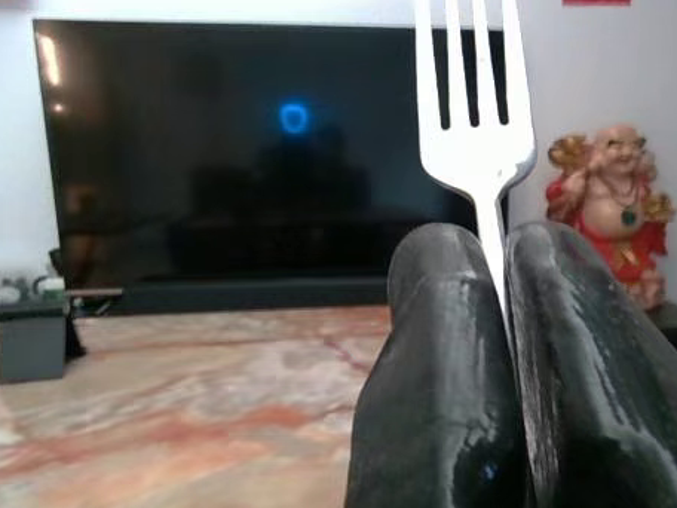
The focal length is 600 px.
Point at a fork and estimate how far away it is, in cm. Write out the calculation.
Pixel: (480, 159)
Edge pixels: (421, 145), (534, 137)
Size in the image = √((534 − 421)² + (145 − 137)²) = 113 px
True size ≈ 2.3 cm
Distance = focal length × true size ÷ size in the image = 600 × 2.3 ÷ 113 = 12.2 cm
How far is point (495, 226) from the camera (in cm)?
10.3
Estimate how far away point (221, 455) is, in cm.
47.0
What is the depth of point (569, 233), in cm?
9.1
